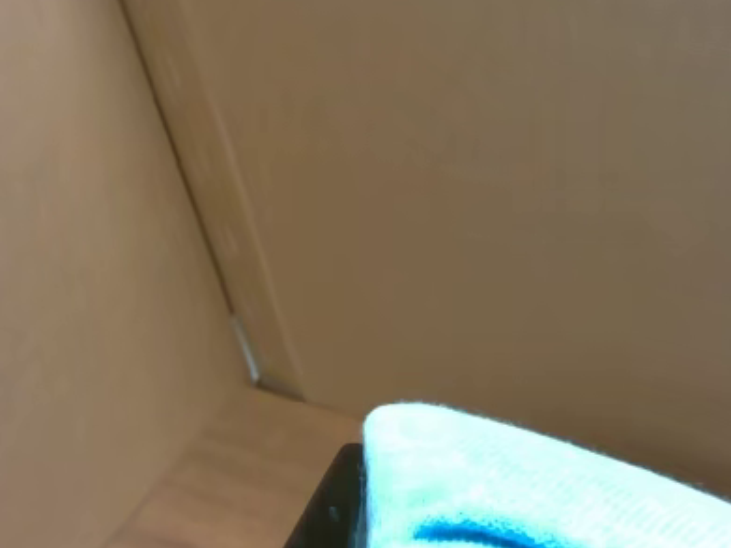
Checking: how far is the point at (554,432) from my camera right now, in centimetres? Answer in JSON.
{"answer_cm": 72.8}

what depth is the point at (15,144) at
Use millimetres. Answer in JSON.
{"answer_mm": 548}

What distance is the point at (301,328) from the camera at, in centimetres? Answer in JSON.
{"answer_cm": 80.1}

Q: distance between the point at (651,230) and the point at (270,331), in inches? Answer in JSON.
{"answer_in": 20.3}

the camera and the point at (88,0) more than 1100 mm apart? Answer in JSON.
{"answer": false}

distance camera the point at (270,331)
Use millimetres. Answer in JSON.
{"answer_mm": 841}

